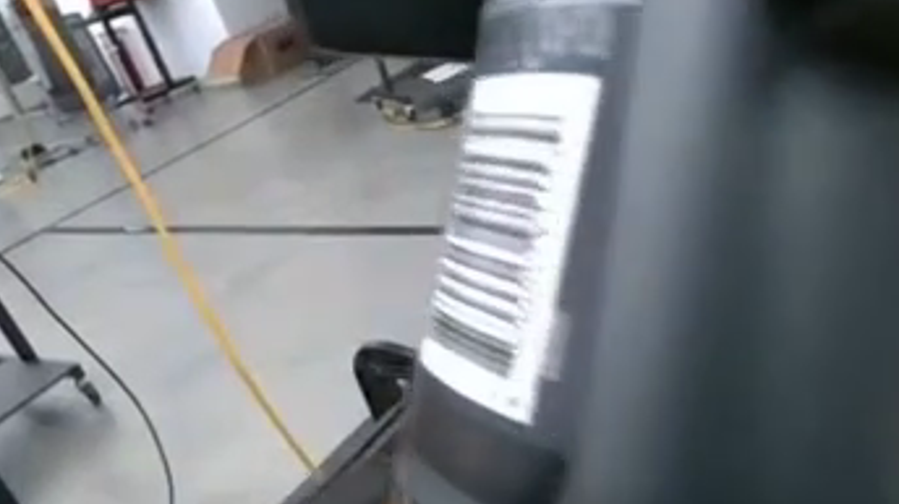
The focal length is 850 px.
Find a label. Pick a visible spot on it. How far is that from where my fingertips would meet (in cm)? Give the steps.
Where the fingertips would meet: at (581, 475), depth ≈ 11.0 cm
Label: at (529, 126), depth ≈ 5.9 cm
Forward = object depth − fingertip depth = 5.9 − 11.0 = -5.1 cm
Right of the fingertips ≈ -0.8 cm
Down from the fingertips ≈ -3.3 cm
Distance = √(forward² + right² + down²) = √((-5.1)² + (-0.8)² + (-3.3)²) = 6.1 cm
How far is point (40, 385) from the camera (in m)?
2.64
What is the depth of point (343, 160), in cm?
421.3
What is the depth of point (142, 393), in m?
2.66
